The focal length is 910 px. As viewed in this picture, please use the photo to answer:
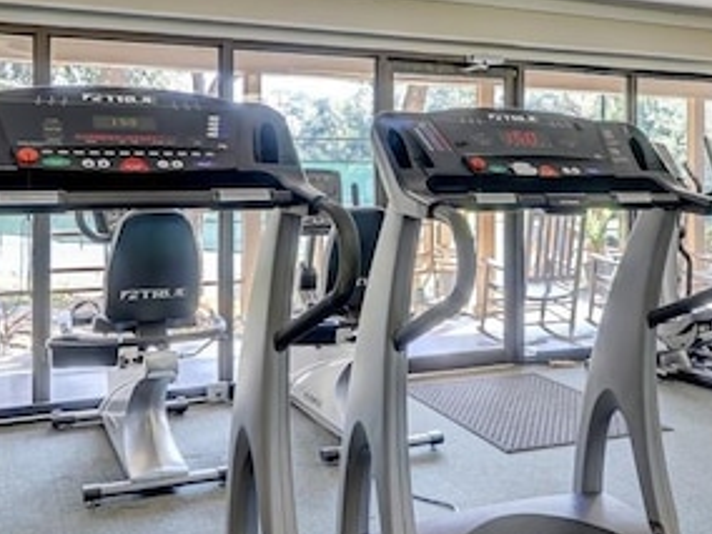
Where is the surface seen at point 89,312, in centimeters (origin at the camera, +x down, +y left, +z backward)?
(20, 124, -471)

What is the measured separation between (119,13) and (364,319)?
3350mm

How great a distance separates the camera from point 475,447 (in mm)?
4460

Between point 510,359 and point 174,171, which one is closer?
point 174,171

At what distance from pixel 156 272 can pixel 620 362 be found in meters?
2.15

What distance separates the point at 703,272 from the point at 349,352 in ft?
11.0

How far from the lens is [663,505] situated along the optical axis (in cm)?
269

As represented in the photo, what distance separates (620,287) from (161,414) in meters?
2.31

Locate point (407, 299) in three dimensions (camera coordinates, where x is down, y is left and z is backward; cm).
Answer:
(8, -14, -244)

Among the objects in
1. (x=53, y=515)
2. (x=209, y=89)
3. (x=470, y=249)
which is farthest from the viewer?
(x=209, y=89)

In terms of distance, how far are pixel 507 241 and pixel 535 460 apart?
2372 mm

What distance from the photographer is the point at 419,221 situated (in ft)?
7.84

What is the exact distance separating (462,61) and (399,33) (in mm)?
566

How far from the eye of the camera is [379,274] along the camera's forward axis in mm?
2486

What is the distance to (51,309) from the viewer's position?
5465 millimetres

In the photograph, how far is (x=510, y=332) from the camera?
637 cm

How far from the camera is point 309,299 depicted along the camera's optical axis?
5059 millimetres

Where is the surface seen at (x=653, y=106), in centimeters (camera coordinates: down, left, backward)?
(-124, -228, -670)

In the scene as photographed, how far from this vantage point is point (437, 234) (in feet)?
20.3

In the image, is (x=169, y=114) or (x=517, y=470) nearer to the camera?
(x=169, y=114)

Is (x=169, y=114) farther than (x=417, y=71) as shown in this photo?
No

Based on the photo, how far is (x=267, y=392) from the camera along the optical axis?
2.43 metres

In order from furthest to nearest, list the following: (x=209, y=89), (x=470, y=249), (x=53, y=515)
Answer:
(x=209, y=89) → (x=53, y=515) → (x=470, y=249)
